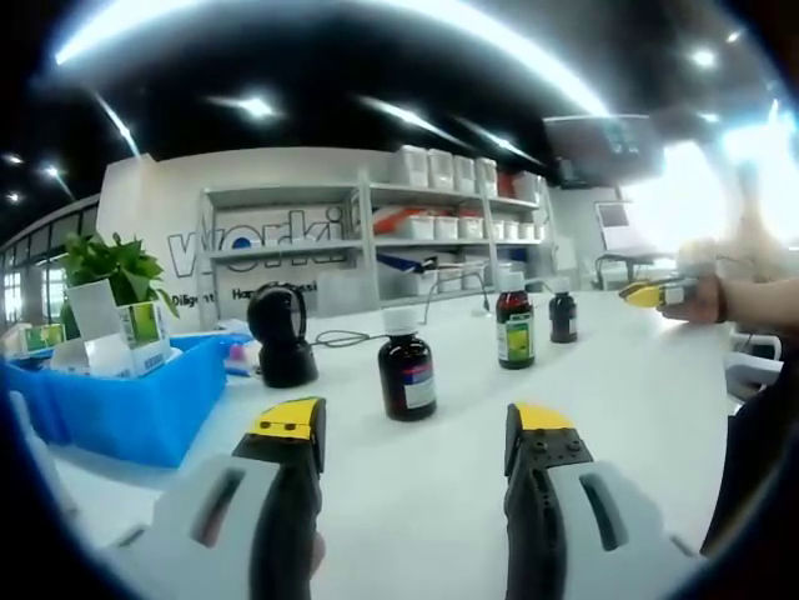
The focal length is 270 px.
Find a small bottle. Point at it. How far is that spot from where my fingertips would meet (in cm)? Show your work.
Where the fingertips would meet: pixel (402, 398), depth ≈ 12.4 cm
Small bottle: pixel (406, 356), depth ≈ 21.6 cm
Ahead = object depth - fingertip depth = 21.6 - 12.4 = 9.2 cm
Right of the fingertips ≈ 0.2 cm
Down from the fingertips ≈ 0.0 cm
Distance = √(ahead² + right² + down²) = √(9.2² + 0.2² + 0.0²) = 9.2 cm
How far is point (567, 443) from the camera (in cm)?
6.8
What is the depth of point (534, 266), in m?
3.67
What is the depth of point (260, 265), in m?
2.33
